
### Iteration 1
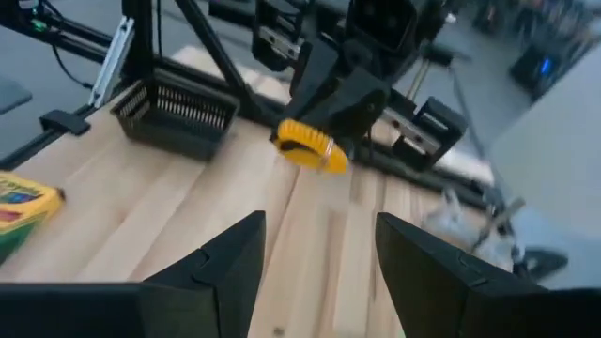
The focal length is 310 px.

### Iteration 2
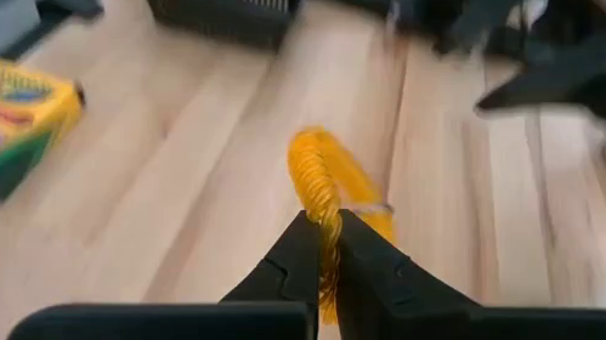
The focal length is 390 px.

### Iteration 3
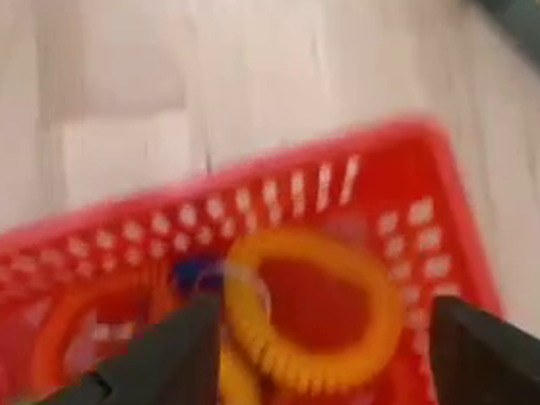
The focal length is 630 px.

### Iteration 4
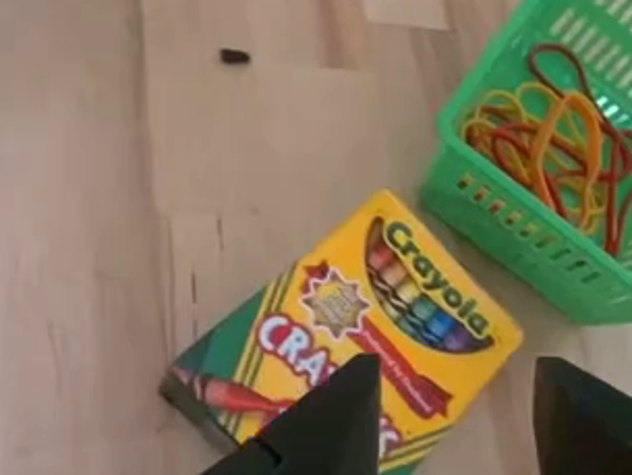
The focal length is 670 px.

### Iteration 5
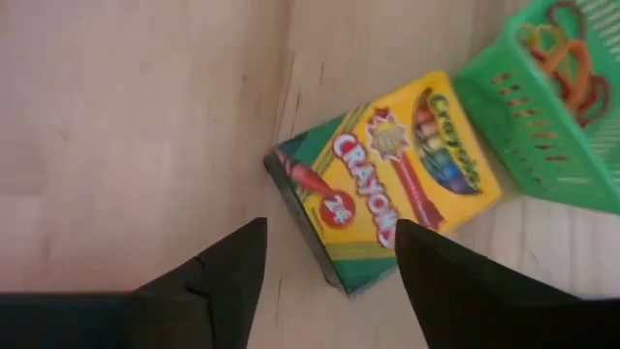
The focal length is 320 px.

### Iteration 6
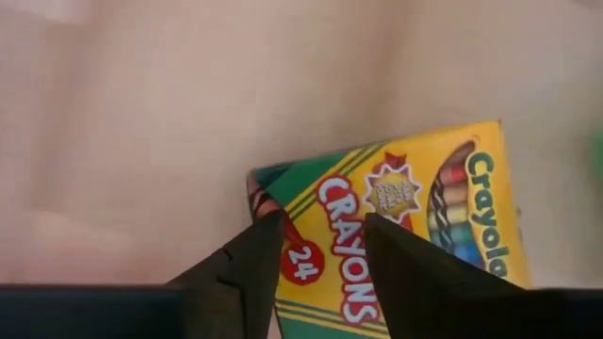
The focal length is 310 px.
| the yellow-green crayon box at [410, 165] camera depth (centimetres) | 11.0 |
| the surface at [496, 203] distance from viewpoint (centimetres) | 11.3 |
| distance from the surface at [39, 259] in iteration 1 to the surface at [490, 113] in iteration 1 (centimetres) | 383.8 |
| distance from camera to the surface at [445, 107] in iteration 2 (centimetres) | 40.9 |
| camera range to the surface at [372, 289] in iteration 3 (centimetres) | 18.1 |
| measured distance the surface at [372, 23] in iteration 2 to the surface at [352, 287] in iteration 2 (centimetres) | 45.4 |
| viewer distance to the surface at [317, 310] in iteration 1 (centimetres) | 36.3 |
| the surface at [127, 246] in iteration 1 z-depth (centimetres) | 34.7 |
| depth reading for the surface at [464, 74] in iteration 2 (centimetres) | 45.2 |
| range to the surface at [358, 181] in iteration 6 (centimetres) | 11.0 |
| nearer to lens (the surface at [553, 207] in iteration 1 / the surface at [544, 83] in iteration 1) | surface at [553, 207] in iteration 1 |
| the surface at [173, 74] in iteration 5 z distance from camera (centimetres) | 15.0 |
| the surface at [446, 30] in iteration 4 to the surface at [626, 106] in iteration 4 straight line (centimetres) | 9.9 |
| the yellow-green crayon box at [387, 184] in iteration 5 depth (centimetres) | 14.2 |
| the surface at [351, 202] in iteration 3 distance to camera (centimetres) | 18.1 |
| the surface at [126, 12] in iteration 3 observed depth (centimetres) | 20.4 |
